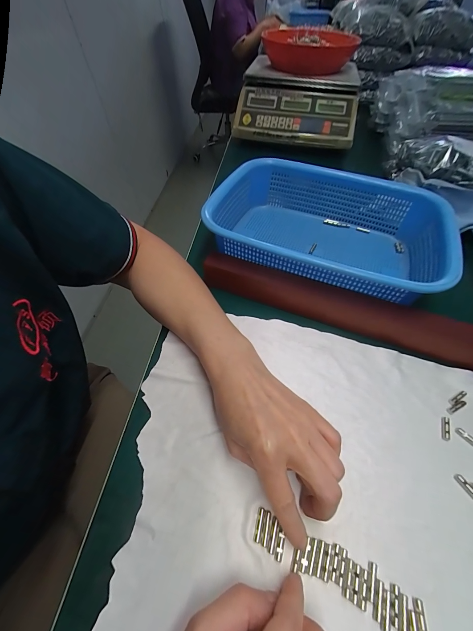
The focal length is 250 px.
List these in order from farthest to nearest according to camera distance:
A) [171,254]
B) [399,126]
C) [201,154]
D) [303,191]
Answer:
[201,154] → [399,126] → [303,191] → [171,254]

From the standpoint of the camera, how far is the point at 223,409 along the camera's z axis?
0.204 metres

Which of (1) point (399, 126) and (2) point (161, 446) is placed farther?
(1) point (399, 126)

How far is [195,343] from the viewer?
238mm

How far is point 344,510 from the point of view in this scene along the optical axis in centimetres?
19.4

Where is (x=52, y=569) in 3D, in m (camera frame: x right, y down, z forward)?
(-0.207, 0.286, 0.287)

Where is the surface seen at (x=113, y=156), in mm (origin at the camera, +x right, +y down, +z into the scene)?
(-679, -876, 1400)

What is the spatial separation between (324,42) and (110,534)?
829mm

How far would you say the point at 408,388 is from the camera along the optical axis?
25.4cm

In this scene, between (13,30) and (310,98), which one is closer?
(310,98)

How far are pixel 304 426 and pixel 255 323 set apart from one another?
0.139 metres

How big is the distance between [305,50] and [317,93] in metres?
0.073

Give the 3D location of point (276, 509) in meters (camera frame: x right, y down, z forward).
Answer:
(0.026, 0.128, 0.168)

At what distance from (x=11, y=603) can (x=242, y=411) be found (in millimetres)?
352

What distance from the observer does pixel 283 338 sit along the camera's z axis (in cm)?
28.6

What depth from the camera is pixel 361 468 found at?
21.1cm

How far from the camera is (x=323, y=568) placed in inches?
6.82

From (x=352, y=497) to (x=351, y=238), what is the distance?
0.356 m

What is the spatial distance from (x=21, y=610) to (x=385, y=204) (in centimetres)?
67.0

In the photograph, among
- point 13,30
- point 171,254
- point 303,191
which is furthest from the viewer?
point 13,30

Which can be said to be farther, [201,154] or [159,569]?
[201,154]

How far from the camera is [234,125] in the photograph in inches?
21.61

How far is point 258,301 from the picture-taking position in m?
0.316
